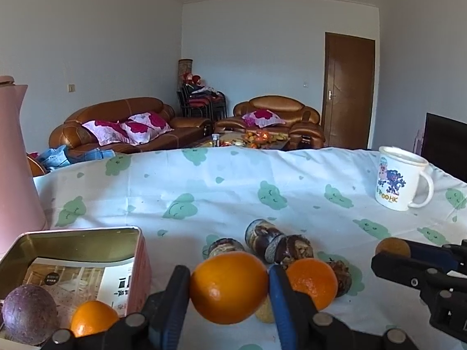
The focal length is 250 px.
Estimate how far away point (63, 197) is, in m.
0.346
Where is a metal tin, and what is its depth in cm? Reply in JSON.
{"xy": [108, 245], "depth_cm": 23.5}
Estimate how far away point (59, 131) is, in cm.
204.1
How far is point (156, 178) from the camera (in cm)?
39.2
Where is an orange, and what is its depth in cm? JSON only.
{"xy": [228, 284], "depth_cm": 10.5}
